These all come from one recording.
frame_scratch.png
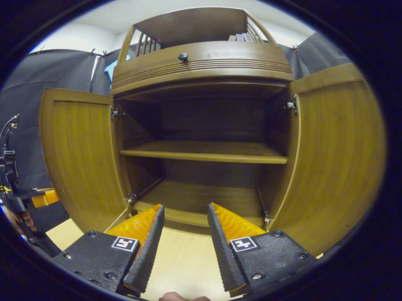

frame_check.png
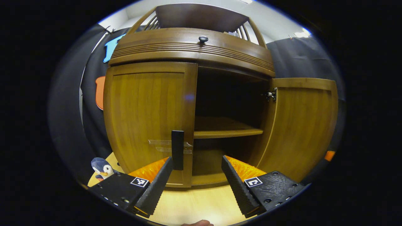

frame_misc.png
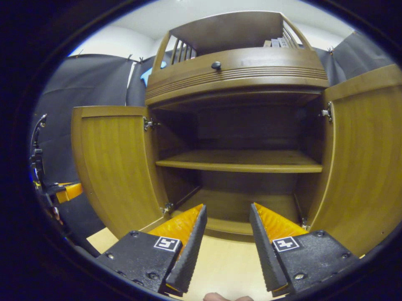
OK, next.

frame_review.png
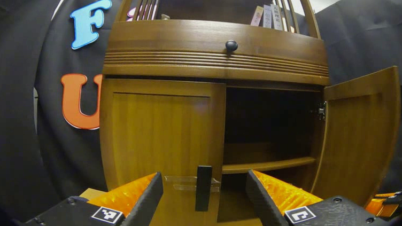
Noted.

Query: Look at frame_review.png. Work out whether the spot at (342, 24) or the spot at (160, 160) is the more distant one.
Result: the spot at (342, 24)
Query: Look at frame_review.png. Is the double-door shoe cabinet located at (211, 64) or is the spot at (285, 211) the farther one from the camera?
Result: the double-door shoe cabinet located at (211, 64)
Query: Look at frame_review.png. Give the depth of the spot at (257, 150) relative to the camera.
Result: 20.5 inches
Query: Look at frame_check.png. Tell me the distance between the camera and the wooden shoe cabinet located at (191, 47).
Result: 8.3 inches
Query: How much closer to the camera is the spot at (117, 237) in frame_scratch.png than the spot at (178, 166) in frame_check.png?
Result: 7.7 inches
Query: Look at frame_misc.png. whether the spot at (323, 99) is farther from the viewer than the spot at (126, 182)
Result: no
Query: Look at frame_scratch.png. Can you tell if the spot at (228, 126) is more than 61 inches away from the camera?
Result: no
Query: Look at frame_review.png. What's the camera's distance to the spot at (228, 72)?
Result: 13.3 inches
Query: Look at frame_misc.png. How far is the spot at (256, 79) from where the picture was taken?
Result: 10.0 inches
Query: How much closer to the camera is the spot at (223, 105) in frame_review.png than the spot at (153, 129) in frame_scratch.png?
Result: 11.5 inches
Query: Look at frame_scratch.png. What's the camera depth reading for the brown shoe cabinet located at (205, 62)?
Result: 10.8 inches
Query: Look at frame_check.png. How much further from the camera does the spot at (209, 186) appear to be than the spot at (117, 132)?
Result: 6.1 inches
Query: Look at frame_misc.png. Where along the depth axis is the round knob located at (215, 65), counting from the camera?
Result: 11.0 inches
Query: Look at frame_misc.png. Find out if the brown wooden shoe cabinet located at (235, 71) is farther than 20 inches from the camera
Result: no
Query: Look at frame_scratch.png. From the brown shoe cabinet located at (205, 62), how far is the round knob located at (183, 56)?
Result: 2.5 inches
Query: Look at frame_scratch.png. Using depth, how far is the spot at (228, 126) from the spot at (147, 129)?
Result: 15.2 inches
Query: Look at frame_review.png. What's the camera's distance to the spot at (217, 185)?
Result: 14.5 inches
